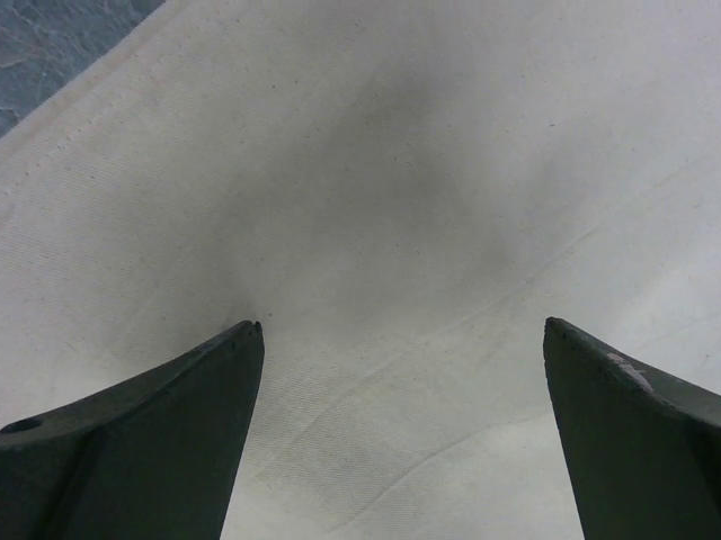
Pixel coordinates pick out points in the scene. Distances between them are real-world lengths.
A straight line from the spot at (525,101) to the spot at (621,137) would be 4.0 centimeters long.
From where the picture was taken, the spot at (629,330) is about 18.7 centimeters away.
Given the spot at (626,401) and the spot at (619,338), the farther one from the lens is the spot at (619,338).
Along the camera's viewing axis, the spot at (525,101) is 15.2 centimeters out.
The spot at (91,110) and the spot at (629,330) are 19.8 centimeters apart.
The spot at (479,447) appears at a camera distance of 19.0 centimeters.
